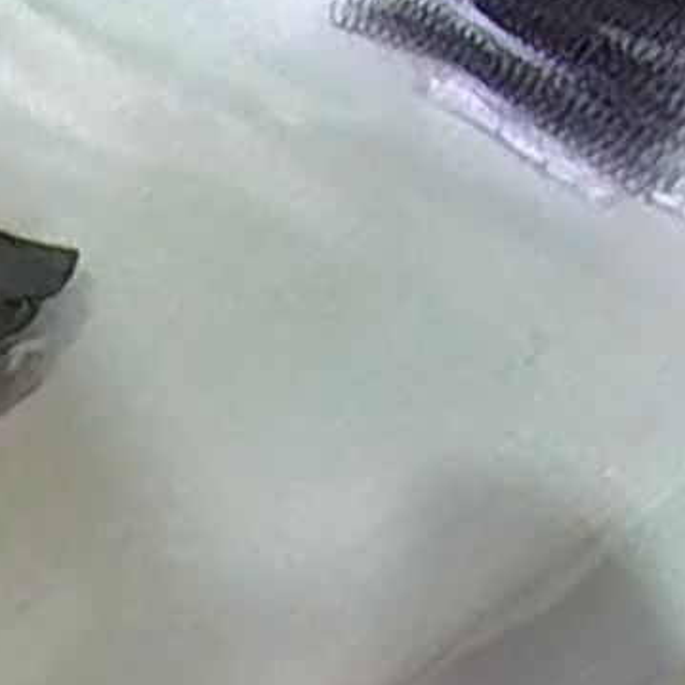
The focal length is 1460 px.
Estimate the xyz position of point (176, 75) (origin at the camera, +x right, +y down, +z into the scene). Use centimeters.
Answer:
(-6.8, -11.0, 59.2)

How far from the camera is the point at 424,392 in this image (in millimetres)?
496

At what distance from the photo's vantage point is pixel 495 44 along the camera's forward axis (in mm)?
606

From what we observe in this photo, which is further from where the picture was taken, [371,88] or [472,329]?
[371,88]

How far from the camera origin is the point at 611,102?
0.587 m

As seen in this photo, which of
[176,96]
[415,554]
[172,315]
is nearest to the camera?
[415,554]

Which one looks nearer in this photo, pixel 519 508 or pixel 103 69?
pixel 519 508

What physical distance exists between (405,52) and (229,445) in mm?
214

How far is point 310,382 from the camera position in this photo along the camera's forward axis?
1.630ft

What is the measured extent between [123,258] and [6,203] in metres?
0.059

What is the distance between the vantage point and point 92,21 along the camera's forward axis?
61.3 centimetres

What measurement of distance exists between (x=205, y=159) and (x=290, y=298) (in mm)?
77

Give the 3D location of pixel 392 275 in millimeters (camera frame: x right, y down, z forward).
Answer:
(18, -24, 526)

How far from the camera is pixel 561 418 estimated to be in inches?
19.54

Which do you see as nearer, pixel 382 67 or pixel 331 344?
pixel 331 344

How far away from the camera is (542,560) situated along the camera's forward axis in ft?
1.538

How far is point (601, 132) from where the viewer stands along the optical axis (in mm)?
578

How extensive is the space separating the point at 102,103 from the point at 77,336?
0.118 meters

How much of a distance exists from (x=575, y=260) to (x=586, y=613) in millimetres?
131

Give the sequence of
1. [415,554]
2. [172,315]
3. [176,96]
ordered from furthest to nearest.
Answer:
[176,96] > [172,315] > [415,554]

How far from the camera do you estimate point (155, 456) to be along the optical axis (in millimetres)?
477

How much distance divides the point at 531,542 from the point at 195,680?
0.374 ft

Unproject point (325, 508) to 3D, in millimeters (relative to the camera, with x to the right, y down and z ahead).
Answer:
(-6, 52, 472)
